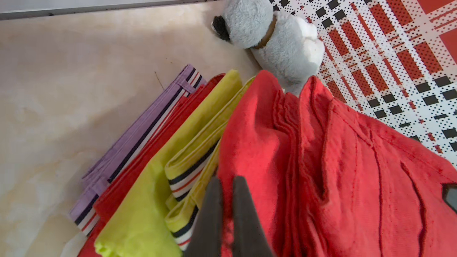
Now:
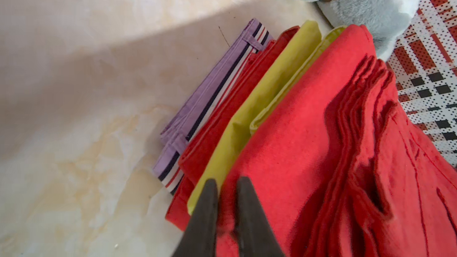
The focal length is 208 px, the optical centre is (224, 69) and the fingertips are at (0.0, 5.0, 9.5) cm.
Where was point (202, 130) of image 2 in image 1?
[124, 171]
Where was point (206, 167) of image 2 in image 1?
[118, 208]
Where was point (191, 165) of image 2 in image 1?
[105, 206]
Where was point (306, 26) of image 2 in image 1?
[228, 75]
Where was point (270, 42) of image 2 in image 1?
[200, 86]
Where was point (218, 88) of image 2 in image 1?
[147, 130]
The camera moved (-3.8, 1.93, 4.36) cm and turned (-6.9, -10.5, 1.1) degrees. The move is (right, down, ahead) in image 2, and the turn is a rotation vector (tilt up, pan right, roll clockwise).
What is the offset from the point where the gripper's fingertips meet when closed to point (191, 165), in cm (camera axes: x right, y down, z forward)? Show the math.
Same point in image 1: (105, 206)
Lens distortion: small
With the camera's turn undone = (105, 206) rotated by (6.9, 10.5, -1.1) degrees = (159, 165)
Parallax in x = 159 - 191 = -32 px
Pixels from centre = 159 - 224 = -65 px
Depth = (focal length * move right - pixels from centre * move ahead) / parallax = (208 * (-3.8) - (-65) * 4.36) / (-32) = (-790.4 - (-283.4)) / (-32) = -507 / (-32) = 15.8 cm
Right of the camera ~ -2.5 cm
Down from the camera ~ 6.8 cm
From the fingertips = (right, down, depth) - fingertips = (-2.5, 6.8, 15.8) - (0.0, 5.0, 9.5) = (-2.5, 1.8, 6.3) cm
Between the fingers? no
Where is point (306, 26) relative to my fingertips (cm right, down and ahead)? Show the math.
Same point in image 1: (228, 75)
Lens distortion: small
With the camera's turn undone = (228, 75) rotated by (6.9, 10.5, -1.1) degrees = (267, 49)
Parallax in x = 267 - 306 = -39 px
Pixels from centre = 267 - 224 = 43 px
Depth = (focal length * move right - pixels from centre * move ahead) / parallax = (208 * (-3.8) - 43 * 4.36) / (-39) = (-790.4 - 187.48) / (-39) = -977.88 / (-39) = 25.1 cm
Right of the camera ~ 9.9 cm
Down from the camera ~ -4.9 cm
From the fingertips = (right, down, depth) - fingertips = (9.9, -4.9, 25.1) - (0.0, 5.0, 9.5) = (9.9, -9.9, 15.6) cm
Between the fingers? no
